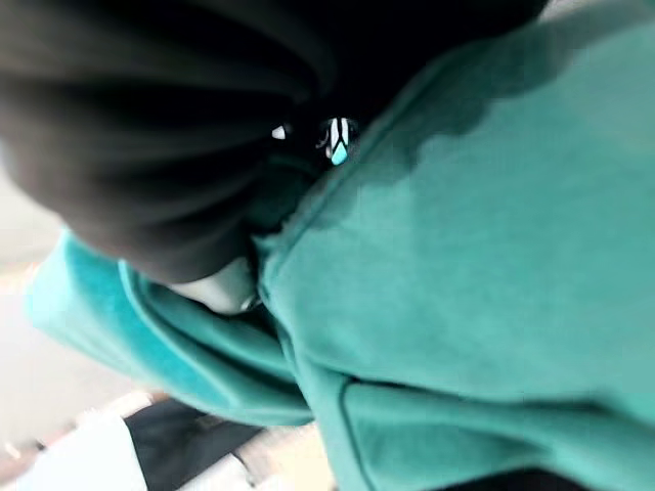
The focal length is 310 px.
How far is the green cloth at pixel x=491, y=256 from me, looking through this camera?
0.066 meters.
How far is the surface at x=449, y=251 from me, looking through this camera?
0.069 meters.
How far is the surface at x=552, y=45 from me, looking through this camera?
0.066 meters.
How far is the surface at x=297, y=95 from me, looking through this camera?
0.067 meters.
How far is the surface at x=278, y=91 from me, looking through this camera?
0.062 meters.
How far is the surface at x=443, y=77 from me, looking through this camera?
0.076 meters.
